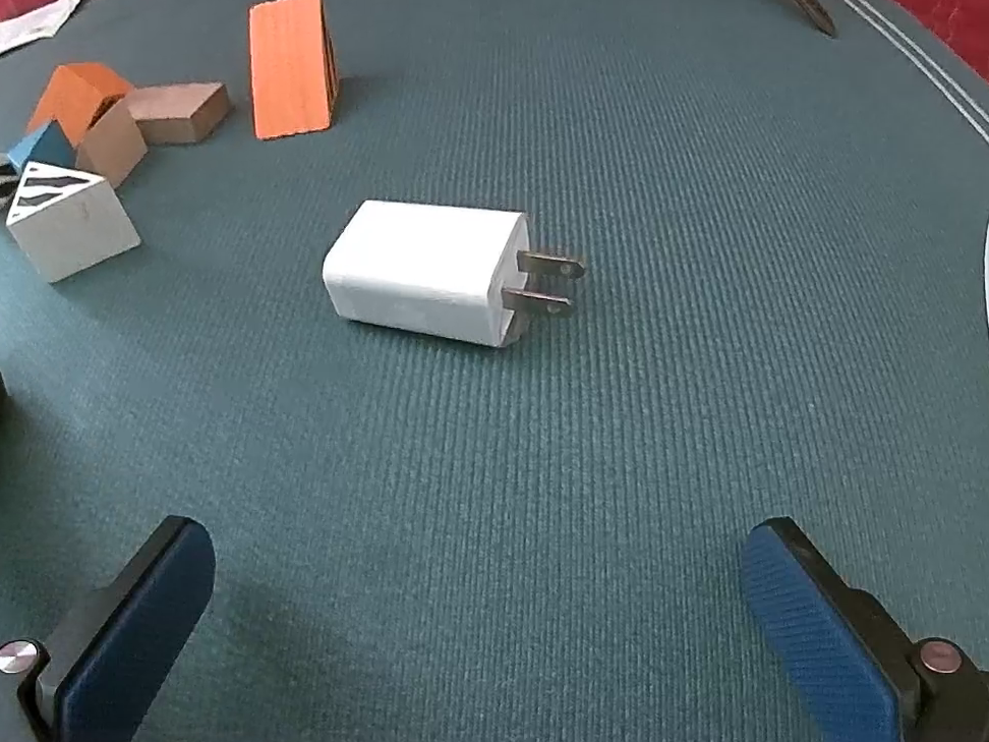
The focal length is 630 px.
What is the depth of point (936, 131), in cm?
19.9
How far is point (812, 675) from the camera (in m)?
0.075
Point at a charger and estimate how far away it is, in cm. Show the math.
Position in the image: (426, 276)
Edges: (440, 338), (465, 207)
Apparent span = √((465 − 440)² + (338 − 207)²) = 133 px
Actual span ≈ 3.0 cm
Distance = focal length × actual span ÷ apparent span = 630 × 3.0 ÷ 133 = 14.2 cm
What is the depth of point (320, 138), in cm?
21.7
